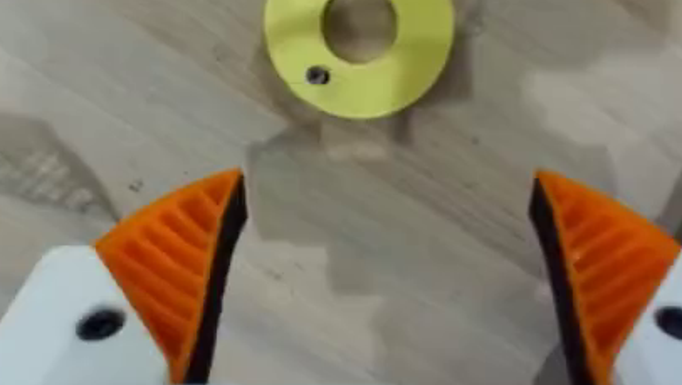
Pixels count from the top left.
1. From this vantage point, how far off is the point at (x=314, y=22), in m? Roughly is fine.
0.28 meters
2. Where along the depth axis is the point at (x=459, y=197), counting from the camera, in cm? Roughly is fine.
32 centimeters
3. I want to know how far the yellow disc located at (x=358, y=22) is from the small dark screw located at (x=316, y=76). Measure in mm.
36 millimeters
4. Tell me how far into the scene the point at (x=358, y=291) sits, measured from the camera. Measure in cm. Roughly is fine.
33 centimeters
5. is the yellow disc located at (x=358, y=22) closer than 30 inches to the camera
yep
